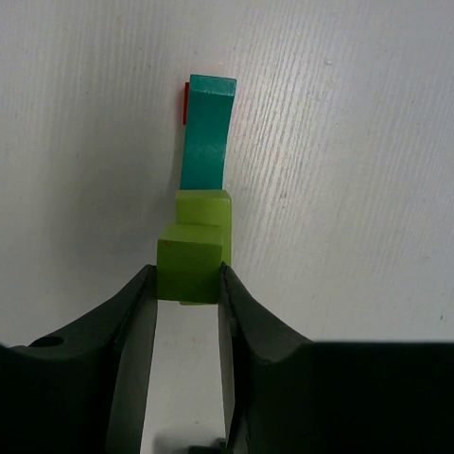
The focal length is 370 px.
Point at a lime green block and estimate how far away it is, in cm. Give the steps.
Location: (188, 264)
Endpoints: (157, 261), (219, 265)
Apparent size = sqrt((219 - 157)^2 + (265 - 261)^2) = 62 px
Actual size ≈ 2.3 cm
Depth = focal length * actual size / apparent size = 370 * 2.3 / 62 = 13.7 cm
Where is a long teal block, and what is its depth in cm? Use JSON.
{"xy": [211, 94], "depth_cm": 19.5}
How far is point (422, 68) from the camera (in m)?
0.237
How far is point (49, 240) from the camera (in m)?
0.264
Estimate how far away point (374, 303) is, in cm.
27.9
